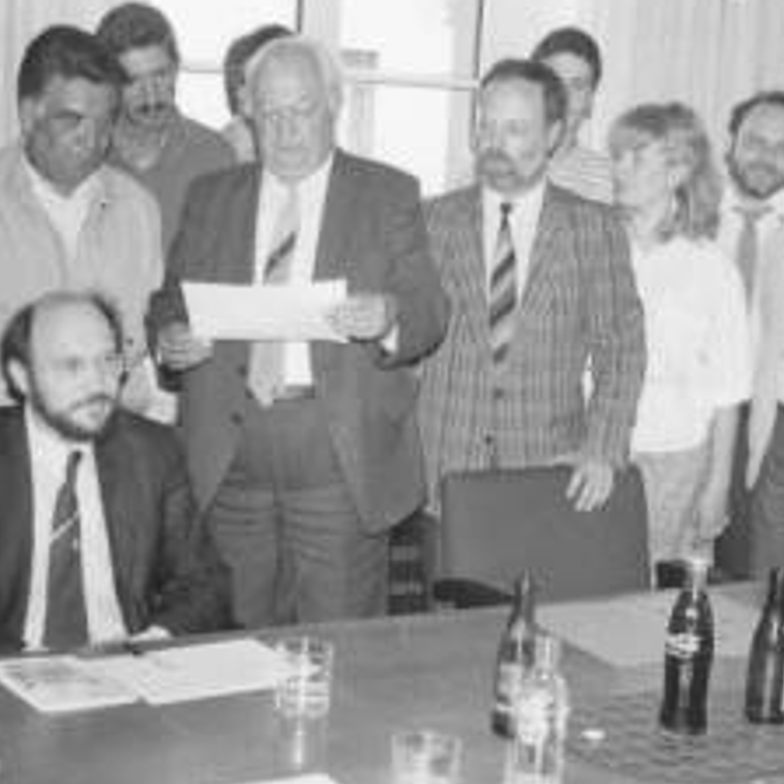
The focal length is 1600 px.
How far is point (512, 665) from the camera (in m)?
2.342
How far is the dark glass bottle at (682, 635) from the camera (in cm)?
227.3
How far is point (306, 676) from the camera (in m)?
2.312
